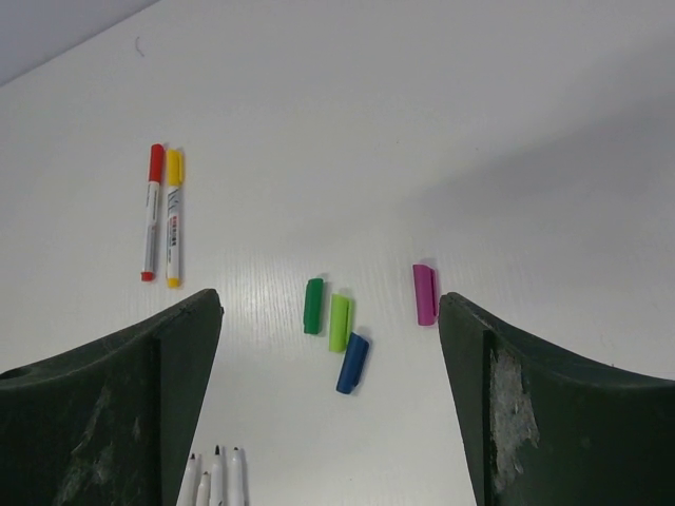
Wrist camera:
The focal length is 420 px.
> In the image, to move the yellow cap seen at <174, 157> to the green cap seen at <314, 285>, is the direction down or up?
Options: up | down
down
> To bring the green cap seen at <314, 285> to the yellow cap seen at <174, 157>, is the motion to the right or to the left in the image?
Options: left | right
left
